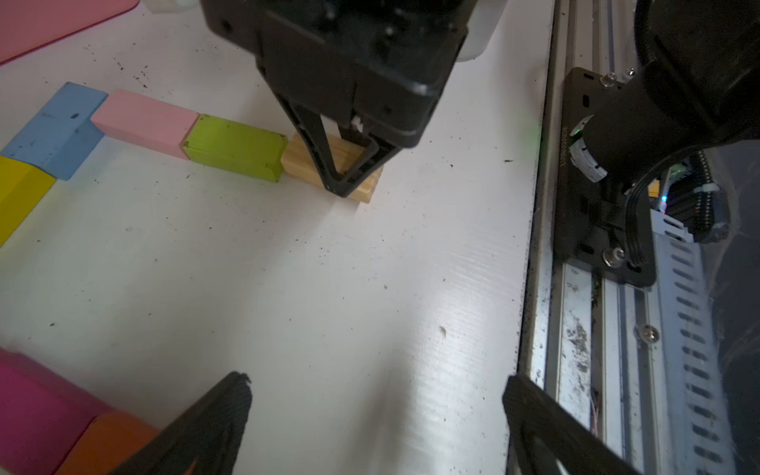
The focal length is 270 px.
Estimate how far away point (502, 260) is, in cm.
18.7
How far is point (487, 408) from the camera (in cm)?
15.3
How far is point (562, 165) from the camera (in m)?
0.219
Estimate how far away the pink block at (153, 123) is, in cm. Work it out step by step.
Actual size: about 6.0 cm
Edge pixels: (99, 108), (187, 134)
Apparent size = sqrt((187 - 99)^2 + (134 - 108)^2) = 92 px
Distance = focal length * actual size / apparent size = 270 * 6.0 / 92 = 17.6 cm
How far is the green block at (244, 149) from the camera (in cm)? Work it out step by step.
Actual size: about 6.2 cm
Edge pixels: (188, 134), (280, 159)
Apparent size = sqrt((280 - 188)^2 + (159 - 134)^2) = 95 px
Distance = focal length * actual size / apparent size = 270 * 6.2 / 95 = 17.6 cm
